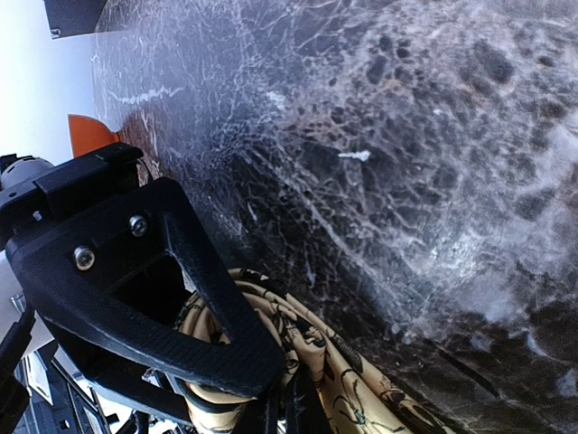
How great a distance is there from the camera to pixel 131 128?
0.24 metres

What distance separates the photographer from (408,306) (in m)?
0.06

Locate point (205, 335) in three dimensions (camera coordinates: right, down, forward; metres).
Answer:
(-0.023, 0.036, 0.088)

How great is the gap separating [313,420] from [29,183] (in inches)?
4.52

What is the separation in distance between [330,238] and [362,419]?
5.0 centimetres

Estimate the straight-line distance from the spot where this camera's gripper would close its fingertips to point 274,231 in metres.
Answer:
0.05

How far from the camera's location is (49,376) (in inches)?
145.11

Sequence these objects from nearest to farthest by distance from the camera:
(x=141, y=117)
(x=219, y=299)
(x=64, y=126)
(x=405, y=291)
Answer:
(x=405, y=291) < (x=219, y=299) < (x=141, y=117) < (x=64, y=126)

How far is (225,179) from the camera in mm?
115

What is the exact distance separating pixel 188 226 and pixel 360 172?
5.9 centimetres

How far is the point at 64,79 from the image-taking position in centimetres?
49.1

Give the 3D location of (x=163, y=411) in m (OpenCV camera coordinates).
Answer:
(-0.043, 0.072, 0.094)

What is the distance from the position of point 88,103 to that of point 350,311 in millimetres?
704

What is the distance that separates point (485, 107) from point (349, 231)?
0.136 feet

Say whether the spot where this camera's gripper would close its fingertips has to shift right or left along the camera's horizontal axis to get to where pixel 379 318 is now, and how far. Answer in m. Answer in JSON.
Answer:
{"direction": "right", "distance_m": 0.024}

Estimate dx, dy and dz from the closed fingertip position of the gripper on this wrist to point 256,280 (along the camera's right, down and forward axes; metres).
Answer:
(-0.009, -0.030, 0.013)

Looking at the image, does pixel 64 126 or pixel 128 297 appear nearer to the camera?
pixel 128 297

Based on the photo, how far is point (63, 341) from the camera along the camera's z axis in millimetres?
89

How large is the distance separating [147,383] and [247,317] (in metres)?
0.06

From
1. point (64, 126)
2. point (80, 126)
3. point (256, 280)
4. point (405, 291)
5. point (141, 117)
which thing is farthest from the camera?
point (64, 126)

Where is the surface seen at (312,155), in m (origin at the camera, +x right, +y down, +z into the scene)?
(0.008, -0.015, 0.074)

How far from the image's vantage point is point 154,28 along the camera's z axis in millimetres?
143

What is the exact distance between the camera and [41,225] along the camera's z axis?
0.262 ft

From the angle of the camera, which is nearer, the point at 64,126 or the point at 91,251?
the point at 91,251

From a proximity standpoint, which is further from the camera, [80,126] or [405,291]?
[80,126]

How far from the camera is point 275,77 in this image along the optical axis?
77 millimetres

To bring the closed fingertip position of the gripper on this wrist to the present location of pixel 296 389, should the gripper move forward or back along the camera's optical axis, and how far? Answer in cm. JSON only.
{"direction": "back", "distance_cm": 2.0}
